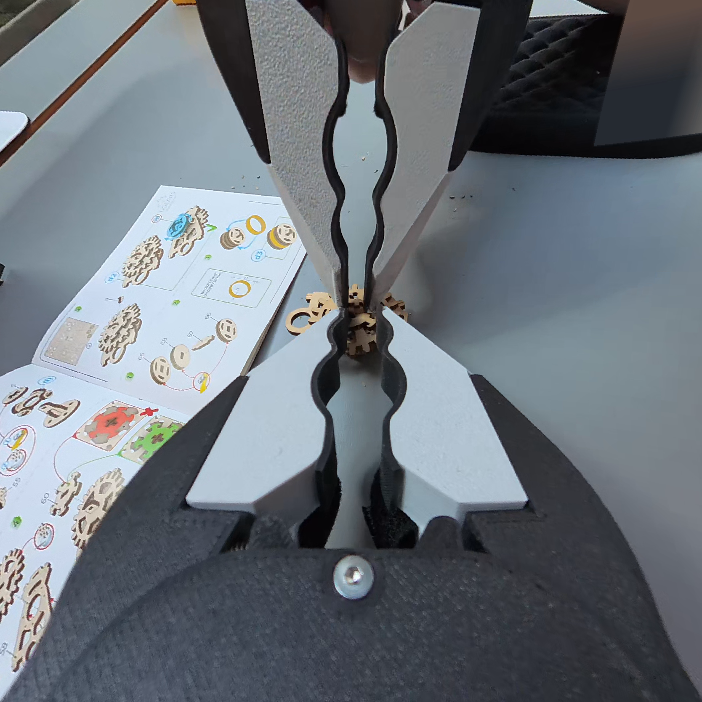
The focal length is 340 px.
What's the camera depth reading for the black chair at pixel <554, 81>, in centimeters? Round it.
20

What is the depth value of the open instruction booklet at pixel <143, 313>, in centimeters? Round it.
21

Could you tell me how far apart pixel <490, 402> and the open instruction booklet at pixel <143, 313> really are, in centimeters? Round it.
21

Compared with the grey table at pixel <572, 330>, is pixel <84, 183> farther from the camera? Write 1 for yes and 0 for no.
1

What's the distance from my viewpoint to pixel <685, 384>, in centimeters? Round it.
14

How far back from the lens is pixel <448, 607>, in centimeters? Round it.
5

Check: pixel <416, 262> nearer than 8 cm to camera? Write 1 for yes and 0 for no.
0

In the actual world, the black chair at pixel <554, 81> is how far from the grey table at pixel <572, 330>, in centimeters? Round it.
17

